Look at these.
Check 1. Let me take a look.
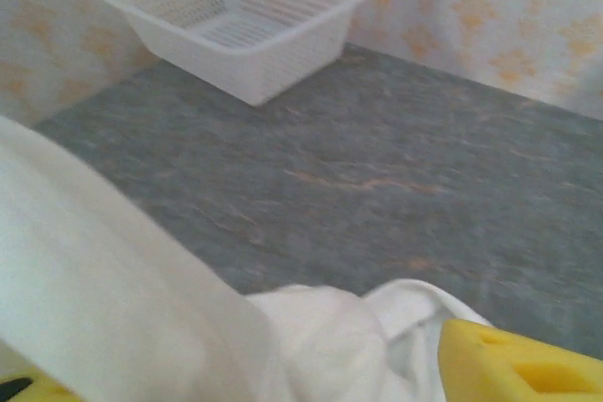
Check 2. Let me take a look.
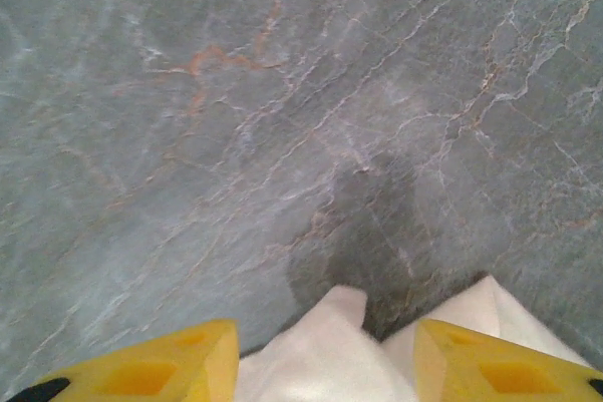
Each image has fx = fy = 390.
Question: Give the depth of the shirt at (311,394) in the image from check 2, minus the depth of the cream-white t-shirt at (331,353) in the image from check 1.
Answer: -12.1cm

